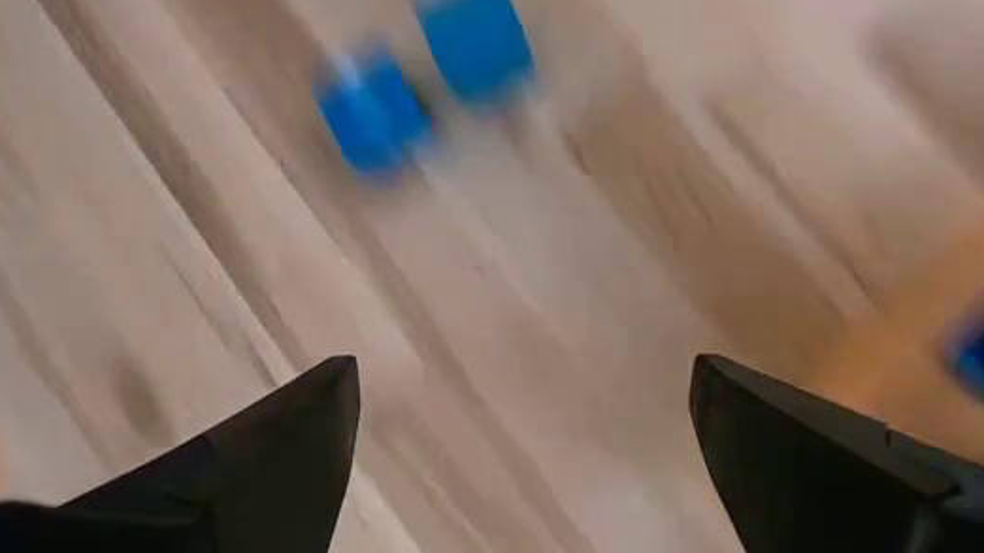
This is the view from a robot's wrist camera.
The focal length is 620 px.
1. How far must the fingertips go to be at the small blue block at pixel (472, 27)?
13.0 cm
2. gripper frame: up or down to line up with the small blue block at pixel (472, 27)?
up
